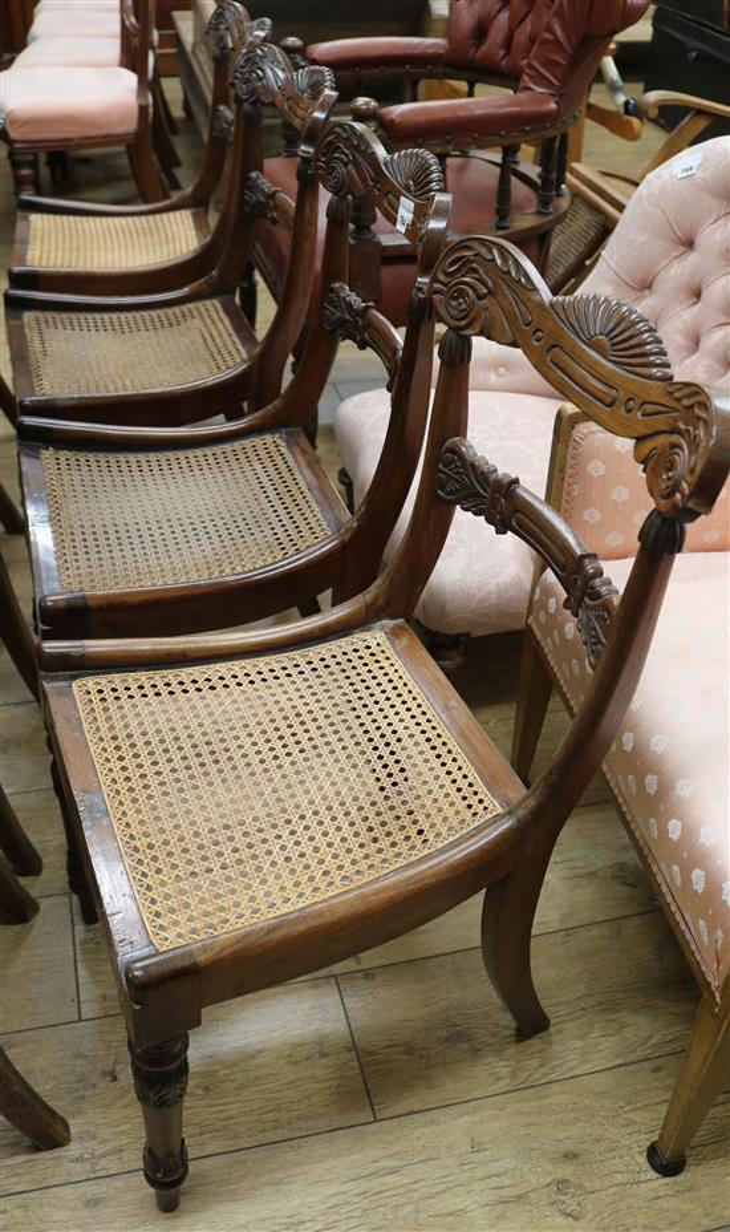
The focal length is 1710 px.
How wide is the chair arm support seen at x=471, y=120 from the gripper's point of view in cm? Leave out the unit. 8
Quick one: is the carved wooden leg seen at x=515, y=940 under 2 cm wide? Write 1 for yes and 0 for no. 0
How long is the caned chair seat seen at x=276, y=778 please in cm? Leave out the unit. 47
